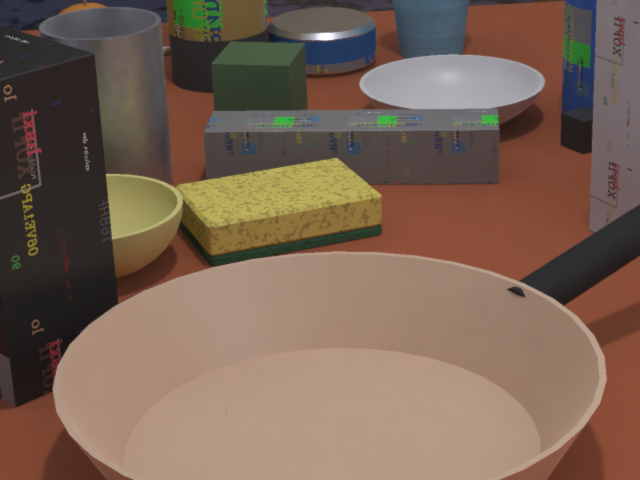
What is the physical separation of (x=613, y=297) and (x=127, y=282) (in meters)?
0.268

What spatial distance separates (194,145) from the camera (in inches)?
43.19

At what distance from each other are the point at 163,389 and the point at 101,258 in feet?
0.234

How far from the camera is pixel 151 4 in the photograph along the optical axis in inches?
166.91

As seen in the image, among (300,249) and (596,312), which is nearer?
(596,312)

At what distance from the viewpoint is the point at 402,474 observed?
0.688 meters

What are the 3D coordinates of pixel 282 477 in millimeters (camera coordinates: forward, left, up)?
(690, 16, -103)

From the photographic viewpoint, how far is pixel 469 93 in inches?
45.63

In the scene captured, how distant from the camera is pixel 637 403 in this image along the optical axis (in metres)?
0.746

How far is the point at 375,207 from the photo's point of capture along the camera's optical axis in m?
0.931

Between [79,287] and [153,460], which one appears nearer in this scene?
[153,460]

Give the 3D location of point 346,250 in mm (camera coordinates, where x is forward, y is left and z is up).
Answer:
(922, -15, -6)

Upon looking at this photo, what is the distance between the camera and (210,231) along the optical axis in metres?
0.898

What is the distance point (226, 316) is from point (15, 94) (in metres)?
0.157

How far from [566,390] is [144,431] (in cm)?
19.2

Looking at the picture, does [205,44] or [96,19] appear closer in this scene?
[96,19]

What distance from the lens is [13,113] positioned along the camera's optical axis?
28.26 inches
